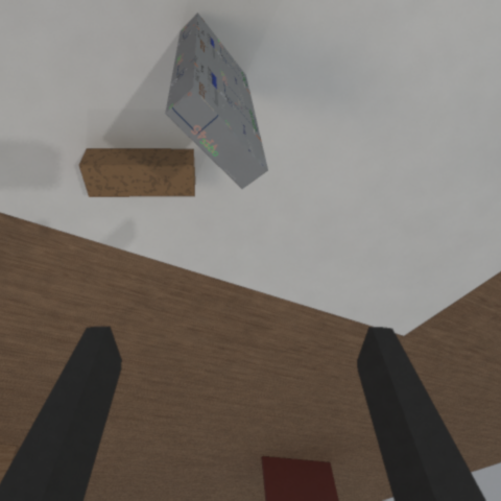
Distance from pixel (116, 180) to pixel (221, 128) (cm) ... 15
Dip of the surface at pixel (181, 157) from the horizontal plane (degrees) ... 90
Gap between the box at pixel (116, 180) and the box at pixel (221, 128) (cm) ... 5
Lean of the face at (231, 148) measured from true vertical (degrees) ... 90
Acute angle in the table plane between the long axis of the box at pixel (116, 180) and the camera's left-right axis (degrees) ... 4
